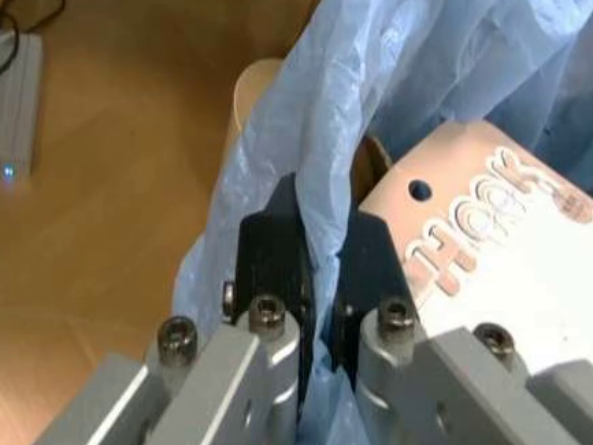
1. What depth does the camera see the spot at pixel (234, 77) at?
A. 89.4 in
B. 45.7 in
B.
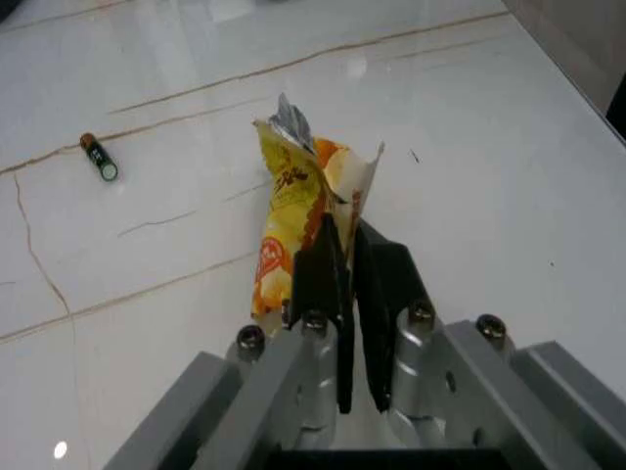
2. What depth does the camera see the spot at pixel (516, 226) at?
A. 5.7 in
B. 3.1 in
A.
